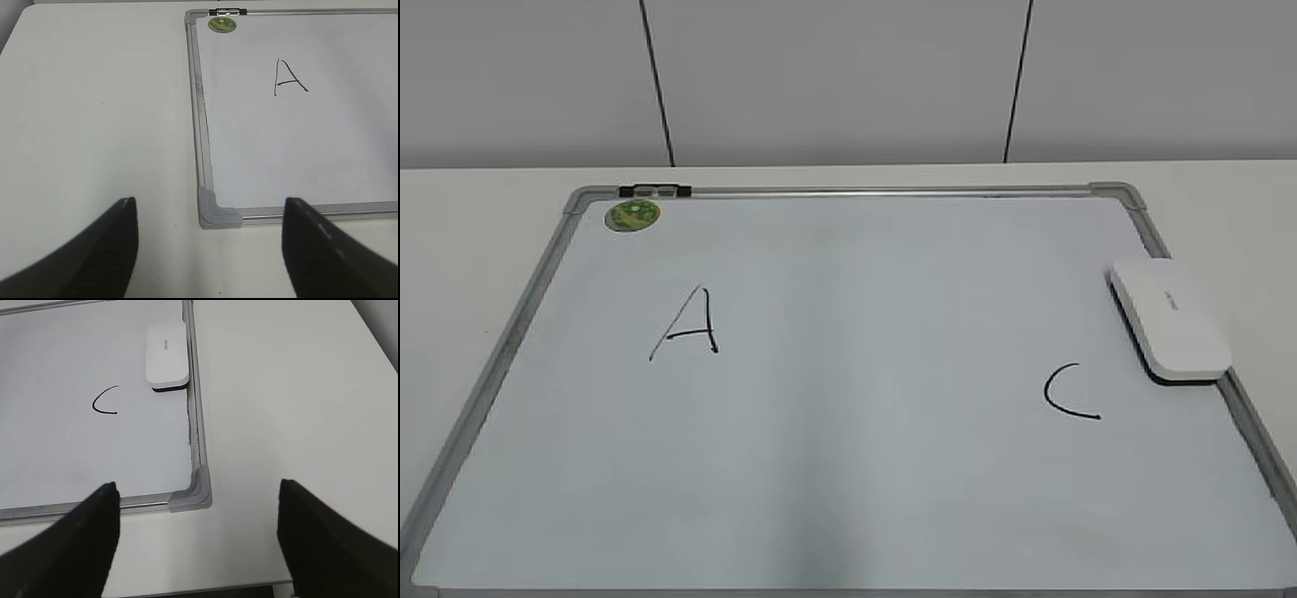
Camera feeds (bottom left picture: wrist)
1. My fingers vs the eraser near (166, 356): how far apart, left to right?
In the left-right direction, the eraser near (166, 356) is displaced from the claw by 3.8 centimeters left.
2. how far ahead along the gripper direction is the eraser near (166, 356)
Measured along the approach axis, the fingertips are short of the eraser near (166, 356) by 34.9 centimeters.
